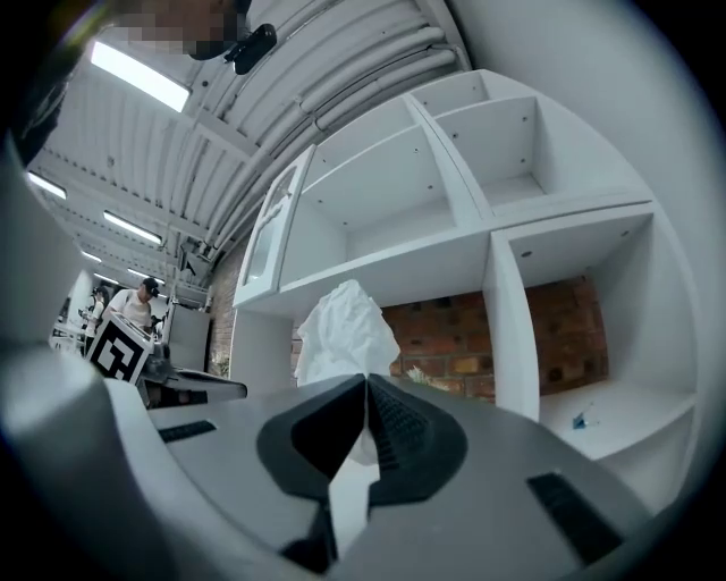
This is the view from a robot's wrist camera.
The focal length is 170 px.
camera to point (x=310, y=334) distance pls
About 145 millimetres

What's the depth to the tissue @ (x=340, y=331)?
About 130 millimetres

From where the camera is, is point (x=271, y=196) the more distant one compared to point (x=213, y=254)? (yes/no)
No

